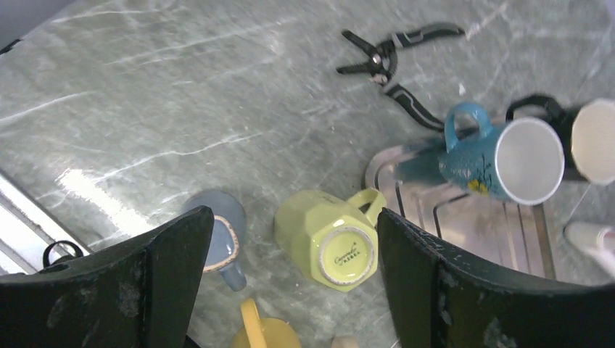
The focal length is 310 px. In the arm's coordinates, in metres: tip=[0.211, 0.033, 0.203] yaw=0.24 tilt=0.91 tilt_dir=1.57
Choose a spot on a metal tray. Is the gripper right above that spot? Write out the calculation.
Metal tray: at (492, 228)
Where the gripper would land: (248, 189)
Error right in the picture: about 0.323 m
Error up in the picture: about -0.053 m
Picture right, in the arm's axes = (cos(yaw), sin(yaw)) = (cos(0.24), sin(0.24)) = (0.971, 0.238)
Picture up, in the arm's axes = (-sin(yaw), cos(yaw)) = (-0.238, 0.971)
Move = error right * picture right + error up * picture up = 0.323 * (0.971, 0.238) + (-0.053) * (-0.238, 0.971) = (0.326, 0.025) m
Goal = tip + move = (0.211, 0.033) + (0.326, 0.025) = (0.537, 0.058) m
Distance to move = sqrt(0.326^2 + 0.025^2) = 0.327 m
Lined up (within 0.02 m)? 0.327 >= 0.02, so no
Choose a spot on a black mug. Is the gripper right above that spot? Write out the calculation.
Black mug: at (582, 122)
Where the gripper would land: (248, 189)
Error right in the picture: about 0.310 m
Error up in the picture: about 0.070 m
Picture right, in the arm's axes = (cos(yaw), sin(yaw)) = (cos(0.24), sin(0.24)) = (0.971, 0.238)
Picture up, in the arm's axes = (-sin(yaw), cos(yaw)) = (-0.238, 0.971)
Move = error right * picture right + error up * picture up = 0.310 * (0.971, 0.238) + 0.070 * (-0.238, 0.971) = (0.284, 0.142) m
Goal = tip + move = (0.211, 0.033) + (0.284, 0.142) = (0.495, 0.175) m
Distance to move = sqrt(0.284^2 + 0.142^2) = 0.318 m
Lined up (within 0.02 m)? 0.318 >= 0.02, so no
